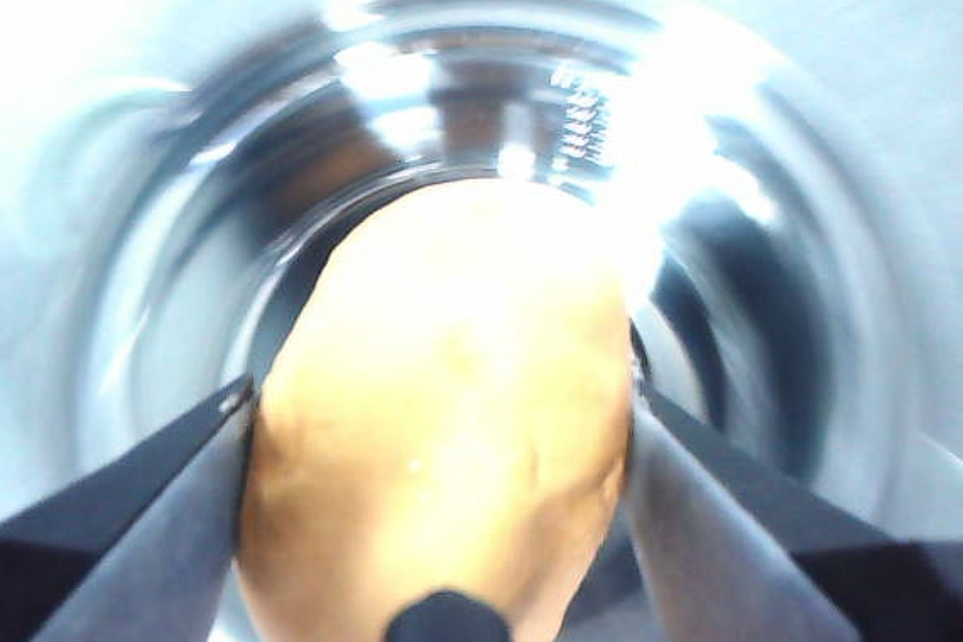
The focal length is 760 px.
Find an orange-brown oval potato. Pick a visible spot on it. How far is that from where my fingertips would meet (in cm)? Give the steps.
Where the fingertips would meet: pixel (435, 394), depth ≈ 13.4 cm
Orange-brown oval potato: pixel (443, 431), depth ≈ 9.3 cm
Forward = object depth - fingertip depth = 9.3 - 13.4 = -4.1 cm
Right of the fingertips ≈ 0.1 cm
Down from the fingertips ≈ -0.3 cm
Distance = sqrt(forward^2 + right^2 + down^2) = sqrt((-4.1)^2 + 0.1^2 + (-0.3)^2) = 4.1 cm
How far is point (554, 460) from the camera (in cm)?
9.6
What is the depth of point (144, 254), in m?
0.22
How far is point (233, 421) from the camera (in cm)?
11.0
